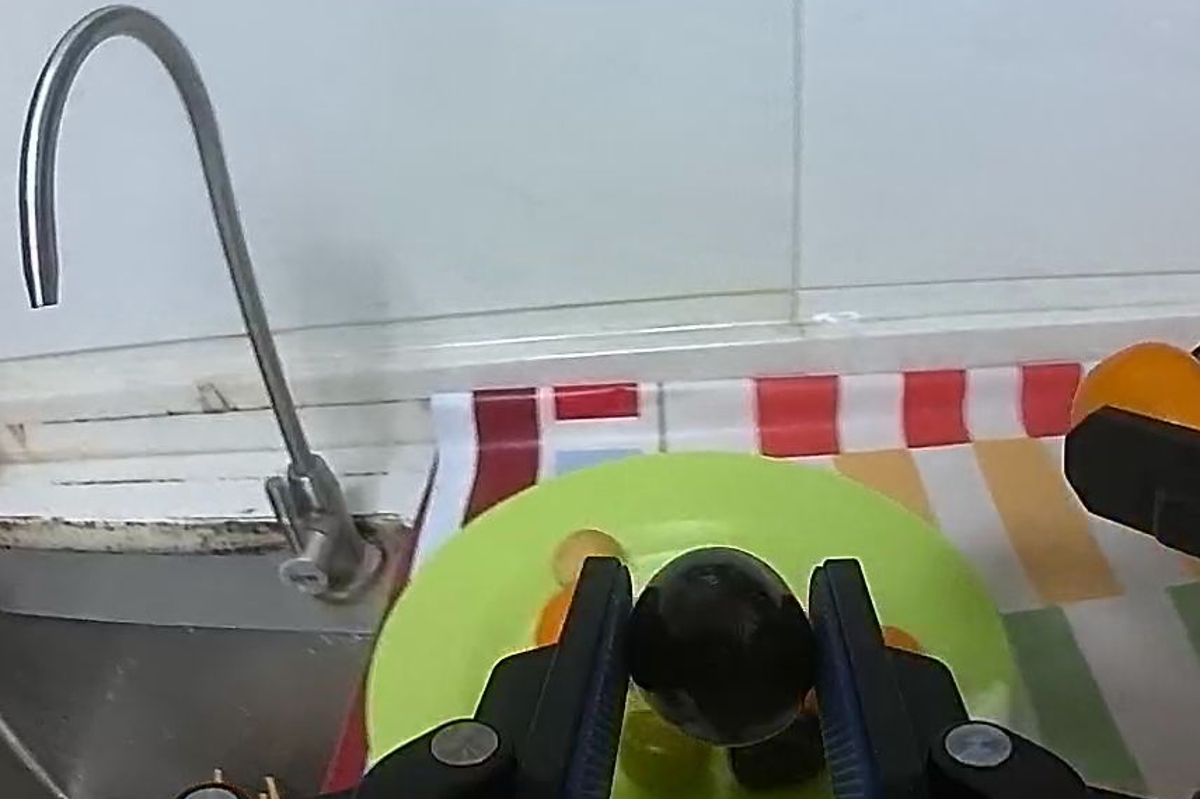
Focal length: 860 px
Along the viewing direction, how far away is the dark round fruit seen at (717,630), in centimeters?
10.7 cm
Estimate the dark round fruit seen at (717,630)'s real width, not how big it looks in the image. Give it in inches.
0.9 in
